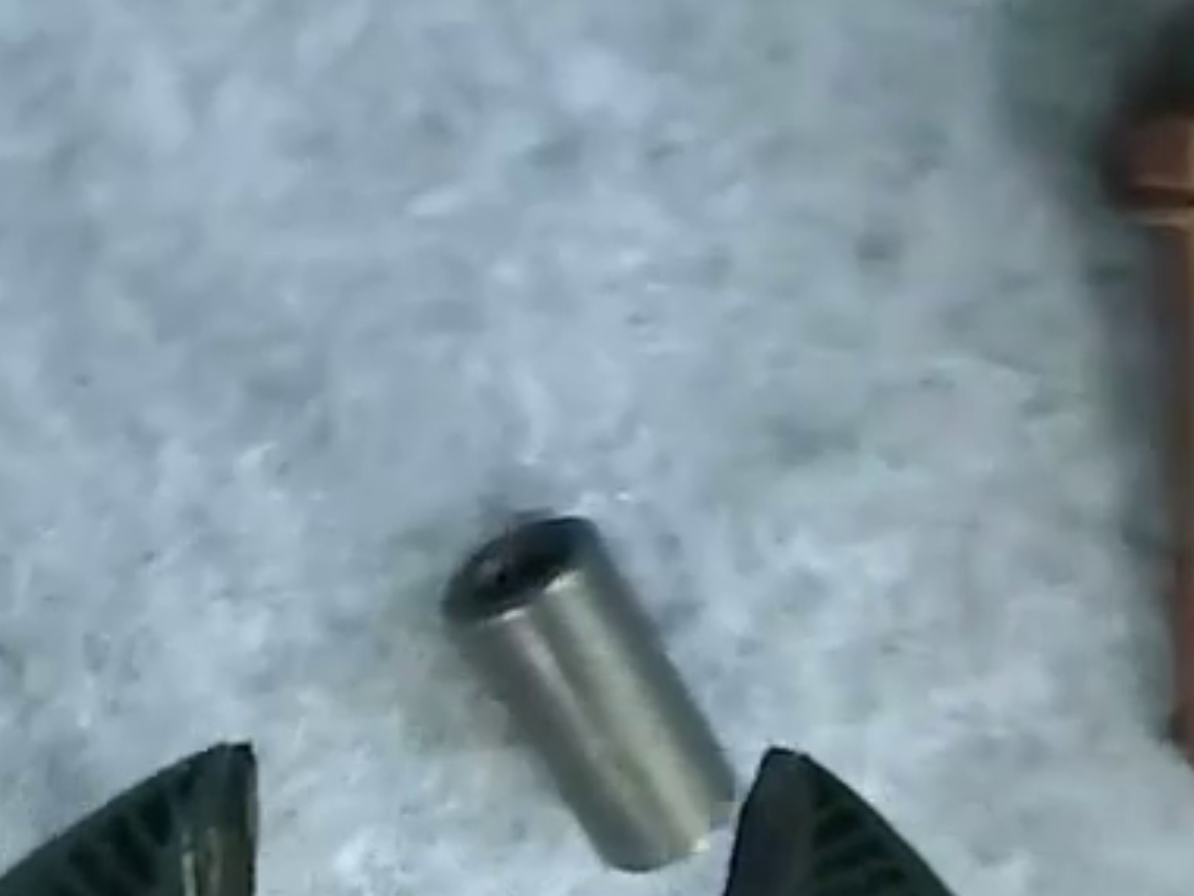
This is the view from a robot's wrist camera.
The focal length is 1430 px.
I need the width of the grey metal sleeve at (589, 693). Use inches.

0.7in.

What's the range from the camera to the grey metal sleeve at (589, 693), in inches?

5.8in.

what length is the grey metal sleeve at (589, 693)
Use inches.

1.6in.

